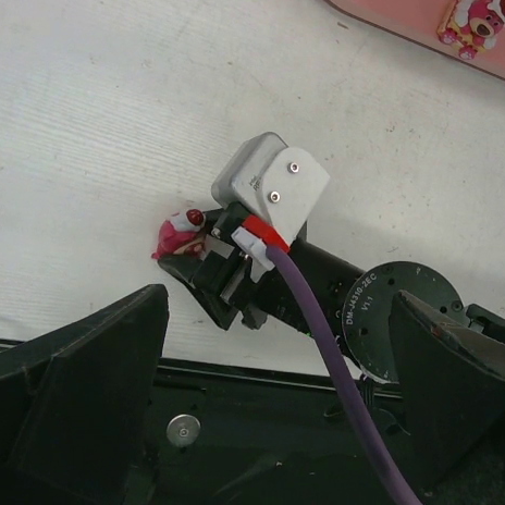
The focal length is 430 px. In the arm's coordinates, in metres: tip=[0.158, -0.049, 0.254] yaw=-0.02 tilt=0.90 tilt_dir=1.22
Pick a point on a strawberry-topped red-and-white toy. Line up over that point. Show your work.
Strawberry-topped red-and-white toy: pixel (181, 237)
Spot straight below the gripper: (216, 269)
Offset right in the image ≈ -0.009 m
Offset up in the image ≈ 0.016 m
Image right, in the arm's axes = (cos(yaw), sin(yaw)) = (cos(-0.02), sin(-0.02)) = (1.000, -0.020)
Image up, in the arm's axes = (-sin(yaw), cos(yaw)) = (0.020, 1.000)
Move = offset right * image right + offset up * image up = -0.009 * (1.000, -0.020) + 0.016 * (0.020, 1.000) = (-0.009, 0.016) m
Target = tip + move = (0.158, -0.049) + (-0.009, 0.016) = (0.149, -0.033) m
Distance to move = sqrt((-0.009)^2 + 0.016^2) = 0.018 m
Lined up before moving (within 0.02 m)? 0.018 < 0.02, so yes
